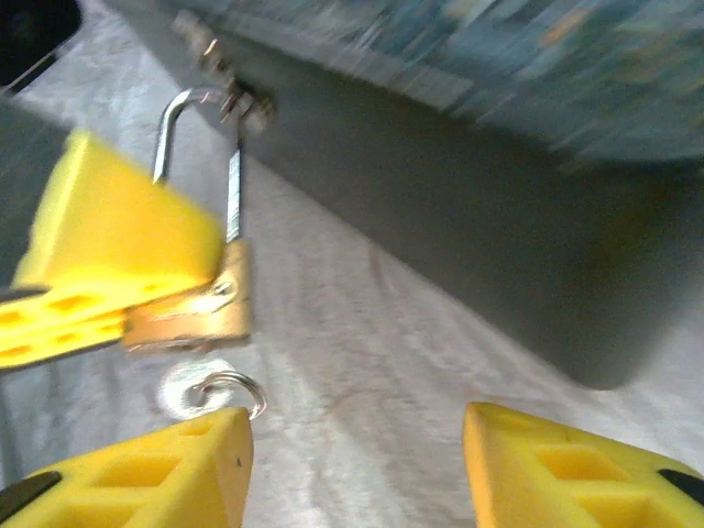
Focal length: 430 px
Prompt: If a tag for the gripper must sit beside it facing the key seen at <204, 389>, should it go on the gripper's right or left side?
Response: left

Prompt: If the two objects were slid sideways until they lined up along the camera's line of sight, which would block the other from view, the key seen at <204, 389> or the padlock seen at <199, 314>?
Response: the padlock

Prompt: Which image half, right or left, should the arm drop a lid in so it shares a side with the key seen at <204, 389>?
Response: left

